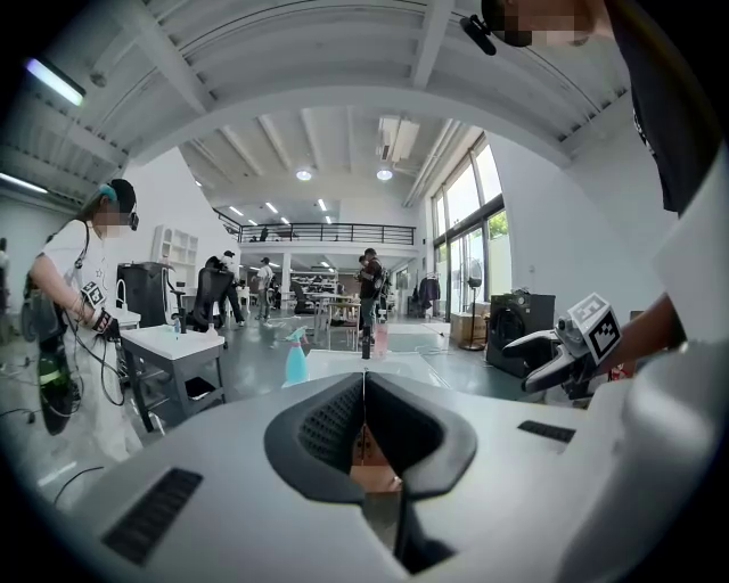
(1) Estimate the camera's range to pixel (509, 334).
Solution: About 159.3 centimeters.
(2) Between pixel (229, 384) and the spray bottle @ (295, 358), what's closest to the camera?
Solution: The spray bottle @ (295, 358).
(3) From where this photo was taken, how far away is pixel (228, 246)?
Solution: About 421.1 centimeters.
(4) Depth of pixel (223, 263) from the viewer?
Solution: About 161.8 centimeters.
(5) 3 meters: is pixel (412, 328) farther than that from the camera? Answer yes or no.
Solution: Yes.
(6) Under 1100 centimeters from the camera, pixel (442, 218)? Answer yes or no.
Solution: Yes.
